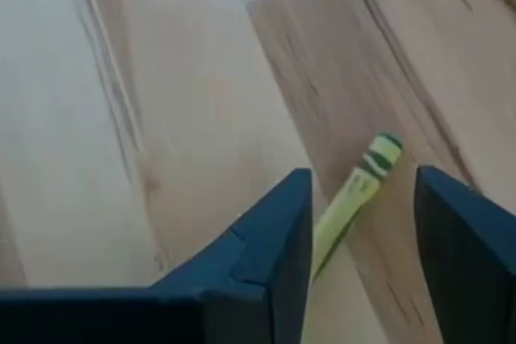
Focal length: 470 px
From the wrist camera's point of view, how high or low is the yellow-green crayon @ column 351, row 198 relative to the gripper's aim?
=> About 1.7 centimetres down.
